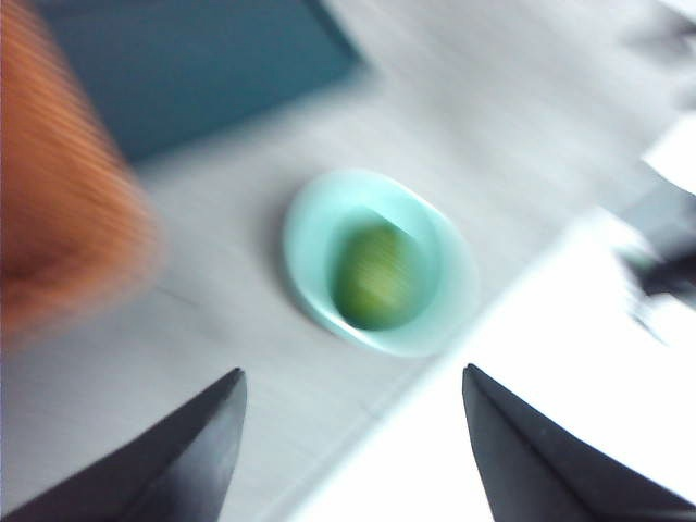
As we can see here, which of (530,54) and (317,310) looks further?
(530,54)

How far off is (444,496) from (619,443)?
18.4 centimetres

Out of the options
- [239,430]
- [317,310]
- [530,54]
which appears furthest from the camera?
[530,54]

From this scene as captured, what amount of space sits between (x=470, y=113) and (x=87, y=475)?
487 millimetres

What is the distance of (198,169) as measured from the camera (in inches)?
13.89

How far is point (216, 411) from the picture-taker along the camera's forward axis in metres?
0.099

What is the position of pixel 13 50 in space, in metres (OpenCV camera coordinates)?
(-0.196, -0.121, 0.282)

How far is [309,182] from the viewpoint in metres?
0.389

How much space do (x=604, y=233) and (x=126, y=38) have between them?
1.558ft

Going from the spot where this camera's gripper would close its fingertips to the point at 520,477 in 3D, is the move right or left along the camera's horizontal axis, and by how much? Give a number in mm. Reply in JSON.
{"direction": "right", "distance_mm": 28}

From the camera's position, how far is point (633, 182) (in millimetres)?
576

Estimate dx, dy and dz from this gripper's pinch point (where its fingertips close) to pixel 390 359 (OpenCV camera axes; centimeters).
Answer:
(2.4, 4.2, 24.0)

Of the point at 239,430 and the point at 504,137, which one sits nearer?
the point at 239,430

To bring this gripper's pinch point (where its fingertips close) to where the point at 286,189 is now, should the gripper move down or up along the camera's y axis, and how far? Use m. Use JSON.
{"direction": "up", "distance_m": 0.085}

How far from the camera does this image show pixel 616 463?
0.256 feet

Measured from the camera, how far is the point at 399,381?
360 millimetres

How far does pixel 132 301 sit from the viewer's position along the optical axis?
0.303m

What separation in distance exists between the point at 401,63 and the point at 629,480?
1.543ft

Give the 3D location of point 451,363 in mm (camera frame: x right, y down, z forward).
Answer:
(74, 79, 384)

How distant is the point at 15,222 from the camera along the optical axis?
0.936ft

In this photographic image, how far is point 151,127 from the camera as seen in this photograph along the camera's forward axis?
349mm

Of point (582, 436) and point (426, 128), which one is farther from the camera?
point (426, 128)

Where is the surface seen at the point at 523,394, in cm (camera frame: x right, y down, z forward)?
(13.6, 10.8, 40.2)

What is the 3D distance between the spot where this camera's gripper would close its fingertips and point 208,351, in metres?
0.212

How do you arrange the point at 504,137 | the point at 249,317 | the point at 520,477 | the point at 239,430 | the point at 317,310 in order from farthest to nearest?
the point at 504,137
the point at 317,310
the point at 249,317
the point at 239,430
the point at 520,477

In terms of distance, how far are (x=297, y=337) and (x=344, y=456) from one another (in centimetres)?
8.3

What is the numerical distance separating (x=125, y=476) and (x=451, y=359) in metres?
0.331
